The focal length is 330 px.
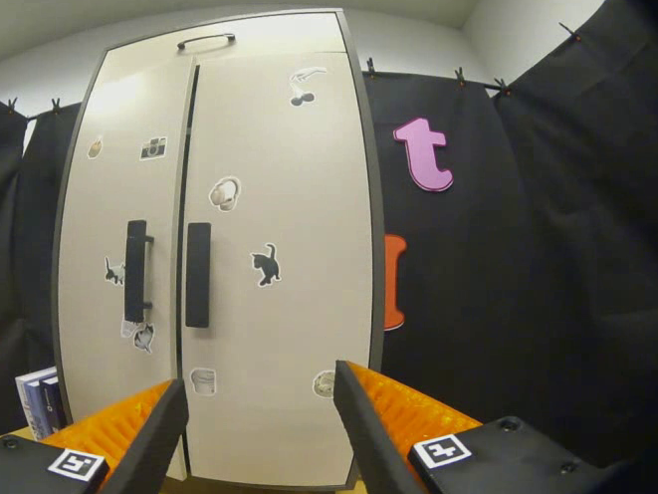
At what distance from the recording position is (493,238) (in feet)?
3.19

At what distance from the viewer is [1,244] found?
2.637 feet

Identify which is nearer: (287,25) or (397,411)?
(397,411)

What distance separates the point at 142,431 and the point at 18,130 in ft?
5.60

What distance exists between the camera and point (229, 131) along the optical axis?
457 millimetres

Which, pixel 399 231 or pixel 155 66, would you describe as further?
pixel 399 231

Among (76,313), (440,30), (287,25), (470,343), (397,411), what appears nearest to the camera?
(397,411)

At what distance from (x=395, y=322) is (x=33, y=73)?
2.71 meters

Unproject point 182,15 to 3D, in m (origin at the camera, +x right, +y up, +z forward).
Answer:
(-0.791, 1.683, 1.349)

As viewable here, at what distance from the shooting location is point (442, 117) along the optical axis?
3.444ft

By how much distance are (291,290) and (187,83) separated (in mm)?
456

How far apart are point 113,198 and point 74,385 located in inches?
15.82

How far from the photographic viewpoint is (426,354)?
37.61 inches

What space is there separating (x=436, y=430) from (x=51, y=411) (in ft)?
2.26

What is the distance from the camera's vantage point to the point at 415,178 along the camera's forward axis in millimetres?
1016

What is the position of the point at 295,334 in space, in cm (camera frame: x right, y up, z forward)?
(-4.2, -13.5, 41.8)

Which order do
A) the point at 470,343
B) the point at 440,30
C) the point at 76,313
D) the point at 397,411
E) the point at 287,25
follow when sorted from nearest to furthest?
the point at 397,411 → the point at 76,313 → the point at 287,25 → the point at 470,343 → the point at 440,30

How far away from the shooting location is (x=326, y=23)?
50.5cm

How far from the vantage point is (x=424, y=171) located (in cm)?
101.7

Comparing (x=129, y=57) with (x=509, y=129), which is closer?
(x=129, y=57)

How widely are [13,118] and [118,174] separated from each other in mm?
1262

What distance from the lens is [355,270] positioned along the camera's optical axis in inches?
17.07

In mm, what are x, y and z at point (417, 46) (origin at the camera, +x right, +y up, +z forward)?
(646, 1364, 1563)
